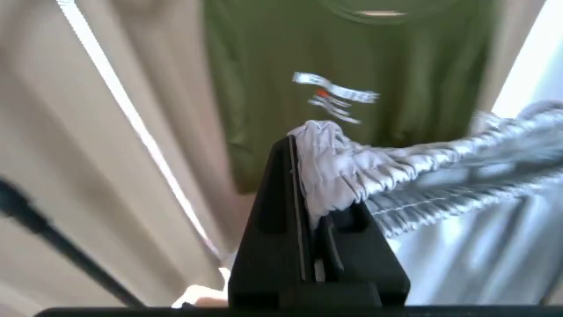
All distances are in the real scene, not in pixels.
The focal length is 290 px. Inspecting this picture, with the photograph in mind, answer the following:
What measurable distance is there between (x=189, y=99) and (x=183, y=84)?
0.036 metres

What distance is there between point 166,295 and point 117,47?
86.7 centimetres

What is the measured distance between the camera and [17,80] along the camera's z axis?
45.9 cm

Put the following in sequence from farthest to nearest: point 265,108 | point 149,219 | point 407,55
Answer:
point 149,219
point 265,108
point 407,55

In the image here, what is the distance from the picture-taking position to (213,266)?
3.483 ft

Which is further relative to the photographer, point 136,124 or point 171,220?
point 171,220

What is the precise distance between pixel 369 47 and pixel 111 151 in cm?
55.2

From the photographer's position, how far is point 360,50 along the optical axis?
461mm

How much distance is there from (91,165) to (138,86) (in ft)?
0.683

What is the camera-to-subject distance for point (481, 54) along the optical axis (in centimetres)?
42.4

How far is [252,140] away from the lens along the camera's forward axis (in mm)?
657

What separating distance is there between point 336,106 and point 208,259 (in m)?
0.747

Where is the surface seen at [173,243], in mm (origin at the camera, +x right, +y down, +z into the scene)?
(-323, 258, 884)

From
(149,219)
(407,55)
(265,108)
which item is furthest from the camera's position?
(149,219)

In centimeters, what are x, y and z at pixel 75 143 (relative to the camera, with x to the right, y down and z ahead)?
(-40.1, -3.2, 56.2)

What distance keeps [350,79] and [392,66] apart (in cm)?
7.0

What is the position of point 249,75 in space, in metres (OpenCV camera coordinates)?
(-0.055, -0.161, 0.543)

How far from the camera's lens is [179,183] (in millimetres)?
729

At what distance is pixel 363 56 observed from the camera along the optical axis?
466mm

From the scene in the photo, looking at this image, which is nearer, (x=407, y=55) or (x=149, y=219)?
(x=407, y=55)

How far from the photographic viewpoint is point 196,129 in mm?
651

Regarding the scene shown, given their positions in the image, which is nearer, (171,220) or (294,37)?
(294,37)

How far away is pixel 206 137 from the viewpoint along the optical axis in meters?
0.682
